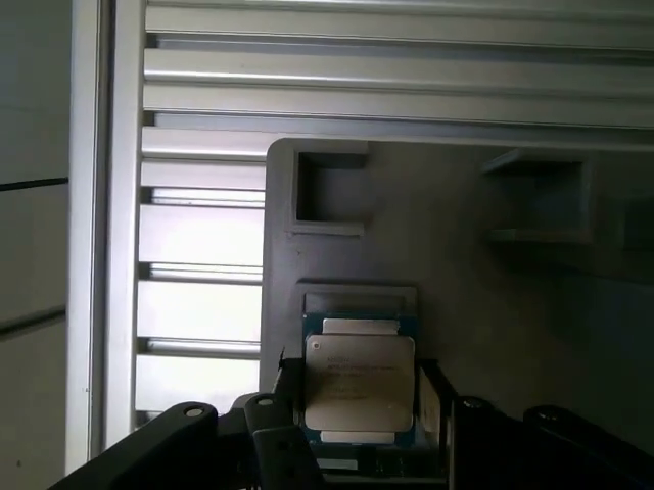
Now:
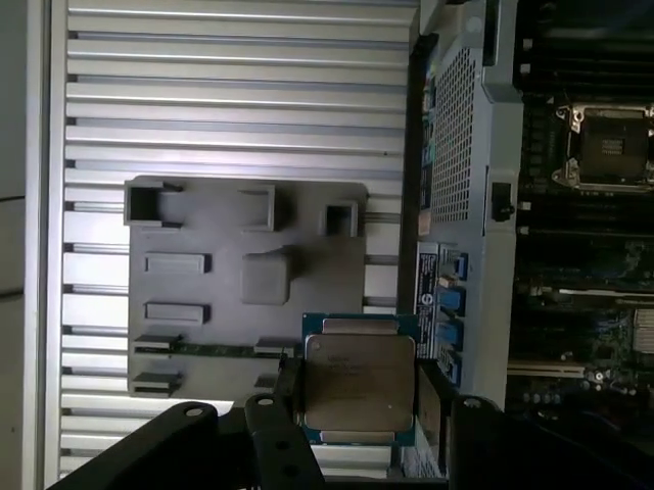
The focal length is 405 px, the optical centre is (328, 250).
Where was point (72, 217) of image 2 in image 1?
[151, 215]
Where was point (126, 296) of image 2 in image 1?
[250, 360]
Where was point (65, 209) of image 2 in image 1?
[140, 199]
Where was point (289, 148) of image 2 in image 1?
[553, 89]
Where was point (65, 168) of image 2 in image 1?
[143, 130]
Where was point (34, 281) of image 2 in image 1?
[81, 333]
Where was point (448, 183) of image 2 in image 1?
out of view
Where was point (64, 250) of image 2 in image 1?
[136, 277]
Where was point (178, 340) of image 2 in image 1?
hidden
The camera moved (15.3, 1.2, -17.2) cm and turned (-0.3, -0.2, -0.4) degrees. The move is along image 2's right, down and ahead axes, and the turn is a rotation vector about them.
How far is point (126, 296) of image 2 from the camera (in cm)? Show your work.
Same point in image 1: (250, 360)
Lens distortion: small
With the camera's turn undone = (250, 360) rotated by (0.3, 0.2, 0.4) degrees = (251, 357)
Disparity in x = 251 - 126 = 125 px
Pixels from centre = 251 - 328 = -77 px
Depth = (focal length × move right - pixels from centre × move ahead) / disparity = (405 × 15.3 - (-77) × (-17.2)) / 125 = (6196.5 - 1324.4) / 125 = 4872.1 / 125 = 39.0 cm
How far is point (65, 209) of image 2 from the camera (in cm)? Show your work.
Same point in image 1: (140, 199)
Lens distortion: small
With the camera's turn undone = (140, 199) rotated by (0.3, 0.2, 0.4) degrees = (142, 196)
Disparity in x = 142 - 65 = 77 px
Pixels from centre = 142 - 328 = -186 px
Depth = (focal length × move right - pixels from centre × move ahead) / disparity = (405 × 15.3 - (-186) × (-17.2)) / 77 = (6196.5 - 3199.2) / 77 = 2997.3 / 77 = 38.9 cm
